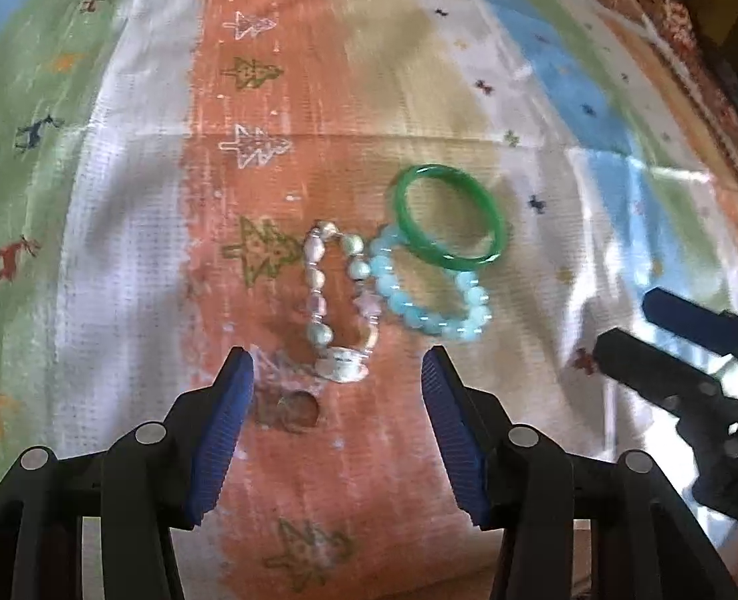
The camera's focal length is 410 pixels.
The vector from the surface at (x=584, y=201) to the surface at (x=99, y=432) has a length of 354 millimeters.
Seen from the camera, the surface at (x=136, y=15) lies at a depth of 230 millimeters.
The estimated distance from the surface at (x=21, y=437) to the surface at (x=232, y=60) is 267 millimeters.
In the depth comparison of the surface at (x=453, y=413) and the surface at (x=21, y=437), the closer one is the surface at (x=453, y=413).
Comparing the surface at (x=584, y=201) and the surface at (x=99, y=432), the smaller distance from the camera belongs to the surface at (x=99, y=432).
